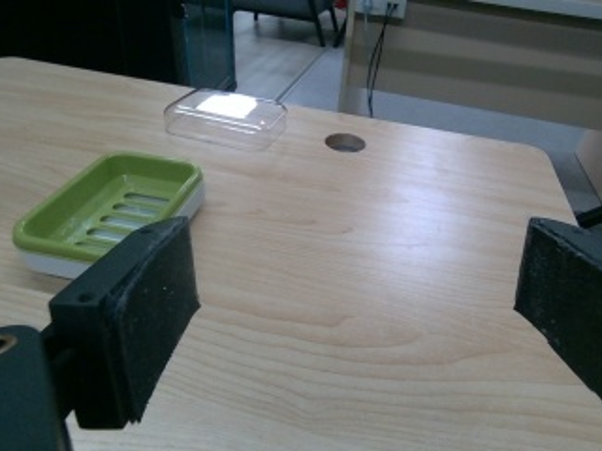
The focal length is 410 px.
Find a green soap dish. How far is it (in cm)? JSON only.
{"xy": [136, 188], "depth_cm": 36.1}
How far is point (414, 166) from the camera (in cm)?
45.7
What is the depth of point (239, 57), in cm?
262.2
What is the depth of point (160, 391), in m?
0.230
